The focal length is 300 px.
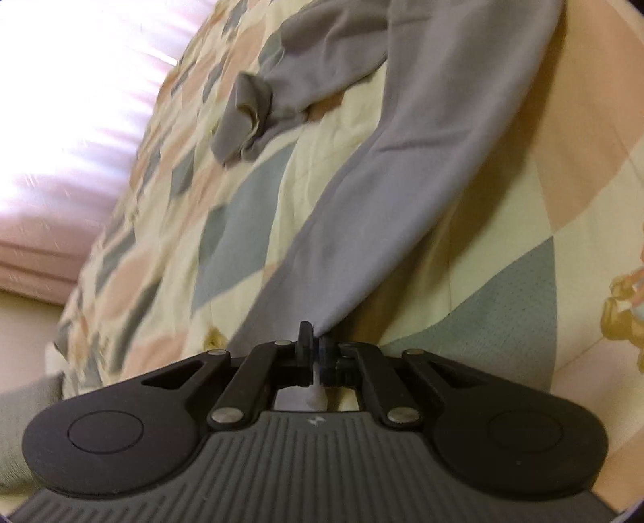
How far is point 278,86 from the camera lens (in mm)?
307

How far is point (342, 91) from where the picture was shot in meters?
0.243

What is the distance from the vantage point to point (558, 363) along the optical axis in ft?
0.312

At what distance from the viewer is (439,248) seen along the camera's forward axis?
152mm

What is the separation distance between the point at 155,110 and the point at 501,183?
104.5 cm

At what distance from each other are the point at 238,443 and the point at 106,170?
169.4 cm

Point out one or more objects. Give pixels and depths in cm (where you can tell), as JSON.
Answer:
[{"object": "patchwork quilt", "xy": [250, 209], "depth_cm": 28.5}, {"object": "grey long-sleeved garment", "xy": [423, 133]}, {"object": "bunched sleeve", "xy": [250, 108], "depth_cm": 30.1}]

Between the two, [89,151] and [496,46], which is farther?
[89,151]

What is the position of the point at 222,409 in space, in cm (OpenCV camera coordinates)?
(-2.2, 3.6, 6.0)

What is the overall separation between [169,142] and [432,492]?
724mm

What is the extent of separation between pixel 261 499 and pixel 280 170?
0.264 metres

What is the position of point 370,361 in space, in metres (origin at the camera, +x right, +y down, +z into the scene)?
(0.017, 0.034, 0.090)

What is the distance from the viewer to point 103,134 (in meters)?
1.152

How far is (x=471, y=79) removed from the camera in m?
0.129

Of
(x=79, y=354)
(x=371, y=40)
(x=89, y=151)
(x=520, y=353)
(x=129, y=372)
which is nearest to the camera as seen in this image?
(x=520, y=353)

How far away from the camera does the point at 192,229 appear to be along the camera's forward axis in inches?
14.22

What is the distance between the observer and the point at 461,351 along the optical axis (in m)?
0.127

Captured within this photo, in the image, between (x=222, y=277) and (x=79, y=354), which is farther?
(x=79, y=354)
